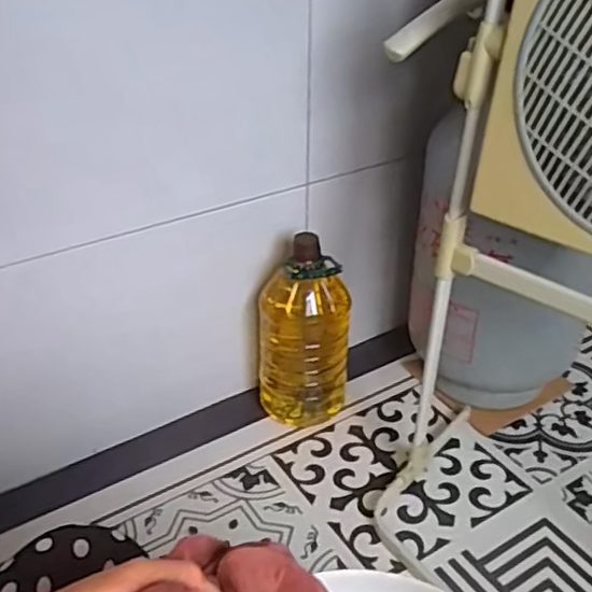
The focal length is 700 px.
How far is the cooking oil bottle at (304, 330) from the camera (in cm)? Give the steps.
Edges: (304, 232), (304, 429)
Physical size ~ 34.2 cm
Size in the image = 429 - 232 = 197 px
Depth = focal length * physical size / size in the image = 700 * 34.2 / 197 = 121.5 cm
